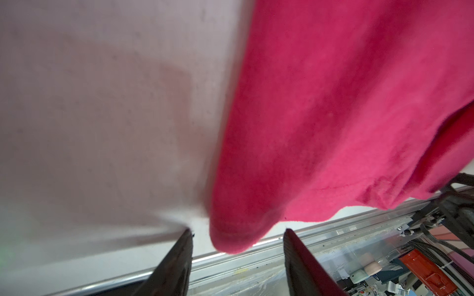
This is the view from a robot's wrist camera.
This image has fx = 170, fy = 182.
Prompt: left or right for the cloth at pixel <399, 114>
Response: right

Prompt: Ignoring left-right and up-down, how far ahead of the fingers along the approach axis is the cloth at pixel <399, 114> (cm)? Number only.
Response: 1.1

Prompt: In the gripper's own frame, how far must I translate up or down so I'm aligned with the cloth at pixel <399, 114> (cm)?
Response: up: 6.6

